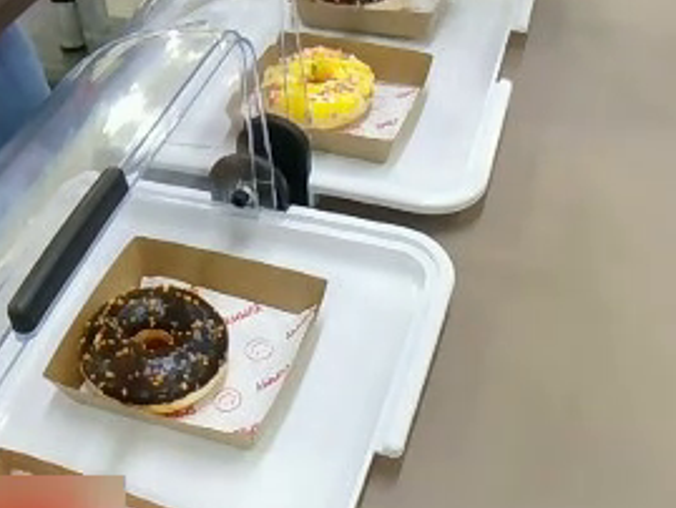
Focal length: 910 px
the spot at <647, 388>-the spot at <566, 172> closer to camera ... the spot at <647, 388>
the spot at <556, 38> observed depth ... 85.9 cm
the spot at <420, 486> z distance from camera ... 51.2 cm
